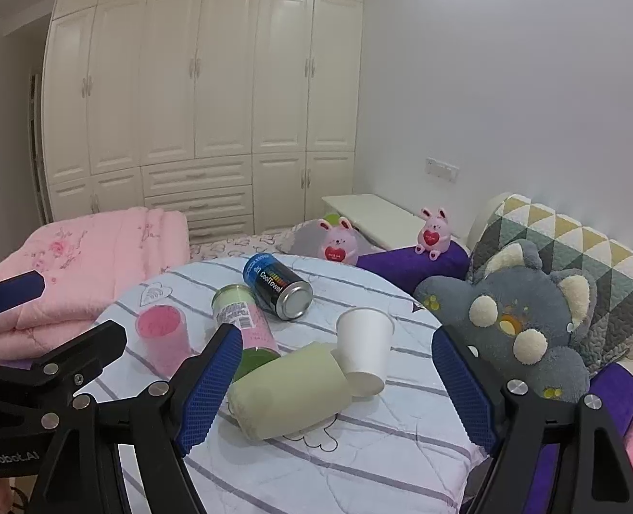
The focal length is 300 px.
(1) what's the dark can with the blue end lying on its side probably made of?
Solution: metal, likely aluminium
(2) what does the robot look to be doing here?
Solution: picking up or sorting items on a table
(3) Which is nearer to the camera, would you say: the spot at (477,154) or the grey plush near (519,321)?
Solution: That would be the grey plush near (519,321).
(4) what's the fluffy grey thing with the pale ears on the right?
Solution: a plush toy
